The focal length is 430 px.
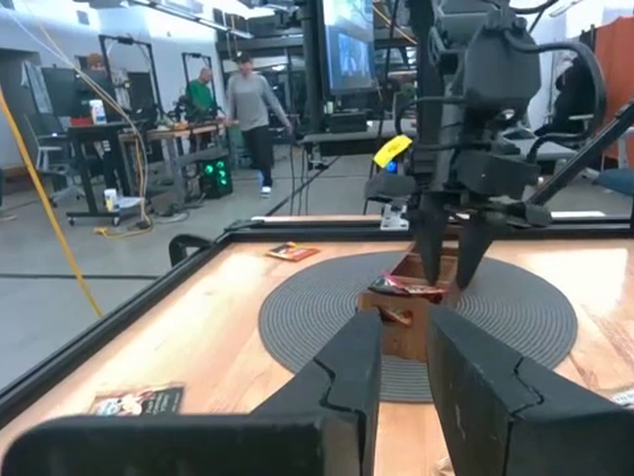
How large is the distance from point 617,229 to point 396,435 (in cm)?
58.4

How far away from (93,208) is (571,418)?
16.436 feet

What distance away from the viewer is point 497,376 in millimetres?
64

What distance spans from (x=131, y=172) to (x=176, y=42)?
1759 millimetres

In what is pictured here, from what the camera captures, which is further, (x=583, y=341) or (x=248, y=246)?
(x=248, y=246)

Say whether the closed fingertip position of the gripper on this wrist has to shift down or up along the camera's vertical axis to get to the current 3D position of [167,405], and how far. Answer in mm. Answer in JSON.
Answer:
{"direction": "down", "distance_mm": 125}

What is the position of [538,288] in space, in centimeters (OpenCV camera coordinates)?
(28.5, 6.5, 52.2)

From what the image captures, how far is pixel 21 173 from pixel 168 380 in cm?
608.9

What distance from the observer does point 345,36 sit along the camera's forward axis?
130.6 cm

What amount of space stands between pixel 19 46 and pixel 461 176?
5.602m

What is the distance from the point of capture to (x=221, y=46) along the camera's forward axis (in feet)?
17.150

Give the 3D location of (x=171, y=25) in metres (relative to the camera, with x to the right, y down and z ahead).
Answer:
(-1.668, -2.450, 5.126)

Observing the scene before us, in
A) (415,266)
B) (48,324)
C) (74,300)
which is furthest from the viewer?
(74,300)

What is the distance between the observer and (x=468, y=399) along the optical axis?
0.231 feet

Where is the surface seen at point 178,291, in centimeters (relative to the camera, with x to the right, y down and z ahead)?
(-19.3, 7.6, 62.6)

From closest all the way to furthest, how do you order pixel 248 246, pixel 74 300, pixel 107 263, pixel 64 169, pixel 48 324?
pixel 248 246 → pixel 48 324 → pixel 74 300 → pixel 107 263 → pixel 64 169

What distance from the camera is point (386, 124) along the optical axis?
133.4cm

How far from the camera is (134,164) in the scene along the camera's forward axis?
15.026 feet

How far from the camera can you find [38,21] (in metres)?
4.615

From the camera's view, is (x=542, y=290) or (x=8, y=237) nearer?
(x=542, y=290)

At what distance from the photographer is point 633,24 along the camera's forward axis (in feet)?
10.142

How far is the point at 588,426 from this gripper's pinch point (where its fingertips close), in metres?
0.070

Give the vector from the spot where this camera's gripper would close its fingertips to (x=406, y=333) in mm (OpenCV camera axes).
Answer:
(65, 72, 296)

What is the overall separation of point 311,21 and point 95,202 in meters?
4.098

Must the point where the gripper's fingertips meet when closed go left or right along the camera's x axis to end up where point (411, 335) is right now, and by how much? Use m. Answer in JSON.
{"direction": "right", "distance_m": 0.070}

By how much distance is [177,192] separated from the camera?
473.3cm
